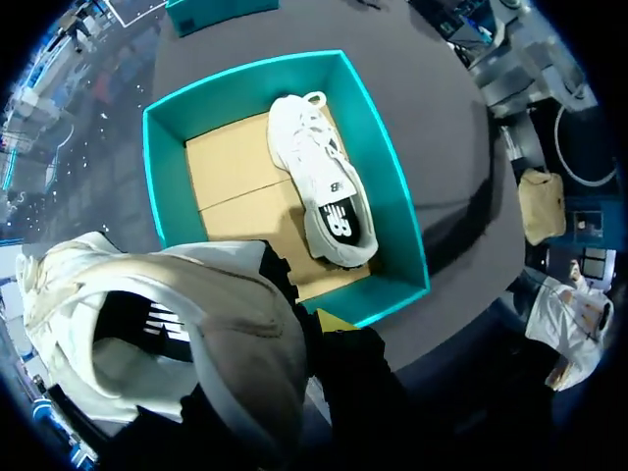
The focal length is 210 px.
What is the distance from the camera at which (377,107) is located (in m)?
0.36

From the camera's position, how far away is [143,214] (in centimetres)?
31.9

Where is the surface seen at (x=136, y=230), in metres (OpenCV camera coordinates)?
(-0.347, -0.010, 0.318)

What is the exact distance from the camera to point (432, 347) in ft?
1.33

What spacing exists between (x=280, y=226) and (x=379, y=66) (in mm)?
451

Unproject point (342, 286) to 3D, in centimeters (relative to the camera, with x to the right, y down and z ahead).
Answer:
(6.4, 9.2, 36.2)

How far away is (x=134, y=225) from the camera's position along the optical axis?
317 millimetres

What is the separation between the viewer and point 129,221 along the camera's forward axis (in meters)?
0.31

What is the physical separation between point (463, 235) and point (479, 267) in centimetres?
11.8

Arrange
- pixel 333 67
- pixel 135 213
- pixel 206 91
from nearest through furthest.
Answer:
pixel 206 91
pixel 333 67
pixel 135 213

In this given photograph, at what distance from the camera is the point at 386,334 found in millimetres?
385

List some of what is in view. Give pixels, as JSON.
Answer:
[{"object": "white shoe", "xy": [168, 325]}]

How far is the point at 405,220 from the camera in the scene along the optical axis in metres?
0.24

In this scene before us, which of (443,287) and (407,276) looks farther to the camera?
(443,287)

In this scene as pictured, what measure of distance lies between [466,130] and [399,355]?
23.89 inches

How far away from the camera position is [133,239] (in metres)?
0.32

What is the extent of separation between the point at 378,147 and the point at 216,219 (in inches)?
10.98

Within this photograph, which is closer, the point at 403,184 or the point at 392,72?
the point at 403,184
